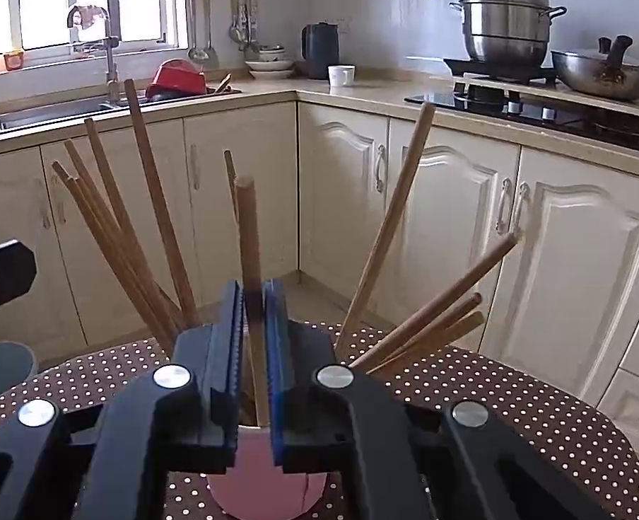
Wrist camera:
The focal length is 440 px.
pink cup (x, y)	x=264, y=496
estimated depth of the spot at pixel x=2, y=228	1.0m
